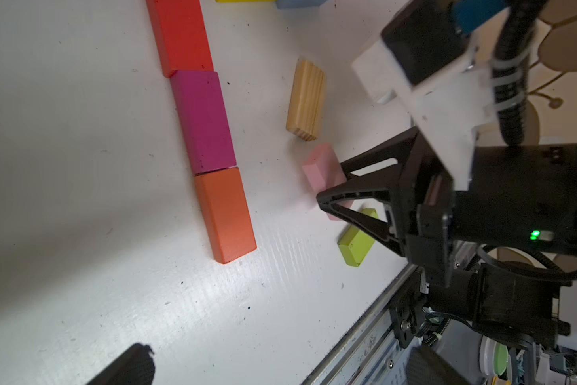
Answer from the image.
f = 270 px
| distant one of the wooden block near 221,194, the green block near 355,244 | green block |
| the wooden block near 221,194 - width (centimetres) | 3.1 |
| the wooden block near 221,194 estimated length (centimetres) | 5.8 |
